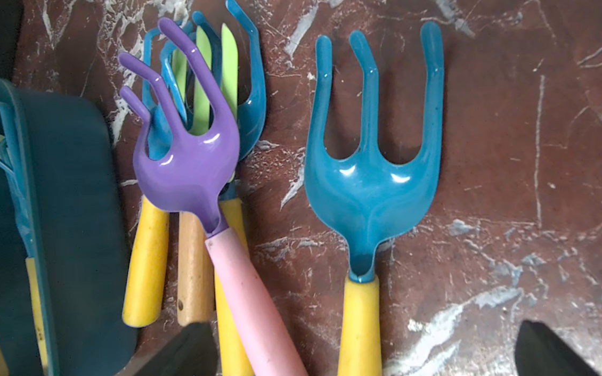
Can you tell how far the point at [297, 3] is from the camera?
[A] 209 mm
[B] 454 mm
A
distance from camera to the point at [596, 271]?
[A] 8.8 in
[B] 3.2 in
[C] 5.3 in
C
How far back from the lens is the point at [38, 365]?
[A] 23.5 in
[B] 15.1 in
B
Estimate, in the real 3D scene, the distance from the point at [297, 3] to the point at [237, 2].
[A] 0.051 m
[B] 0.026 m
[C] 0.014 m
A
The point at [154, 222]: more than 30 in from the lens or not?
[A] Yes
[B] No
B
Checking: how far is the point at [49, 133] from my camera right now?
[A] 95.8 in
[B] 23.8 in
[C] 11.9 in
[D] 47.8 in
C
